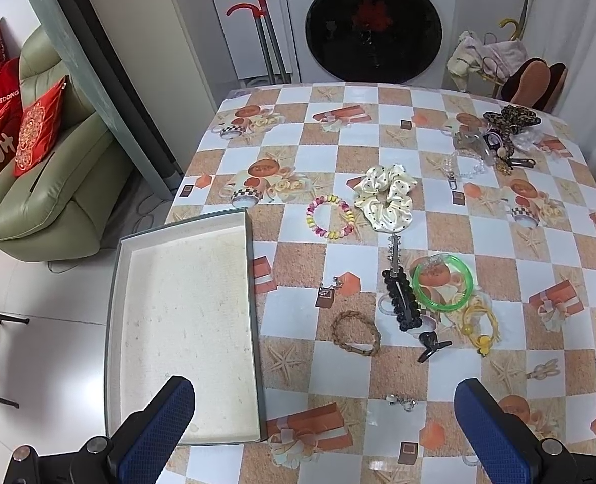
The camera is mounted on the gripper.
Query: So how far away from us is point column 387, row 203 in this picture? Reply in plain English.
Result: Point column 387, row 203 is at a depth of 41.3cm.
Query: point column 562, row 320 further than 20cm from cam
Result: yep
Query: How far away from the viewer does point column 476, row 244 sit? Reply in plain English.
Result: Seen from the camera, point column 476, row 244 lies at a depth of 38.0cm.
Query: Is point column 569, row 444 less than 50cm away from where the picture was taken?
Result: yep
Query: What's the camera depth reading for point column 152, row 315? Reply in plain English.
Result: Point column 152, row 315 is at a depth of 39.3cm.
